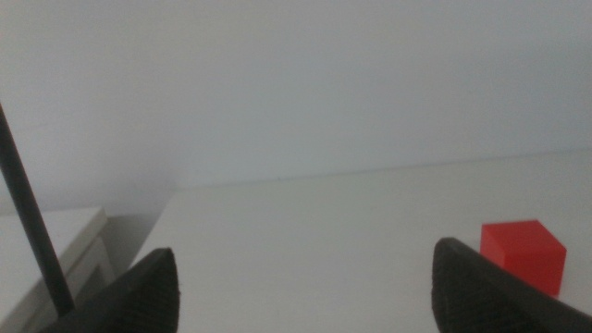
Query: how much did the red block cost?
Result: can't tell from the photo
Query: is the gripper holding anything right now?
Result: no, it's empty
Query: Please estimate how far the thin dark rod at (31, 217) lies ahead of the gripper tips along its pointing axis. Give it in centimeters. Digits only.
Result: 29.3
Query: Tell me the sideways distance I'd have to cover to line up with the thin dark rod at (31, 217). Give it in centimeters. Digits only. Count right as positive.
Result: -28.0
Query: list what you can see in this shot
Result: A red block, a pale tabletop, a plain light wall, a thin dark rod, a pale boxy thing at the left and two dark gripper fingers.
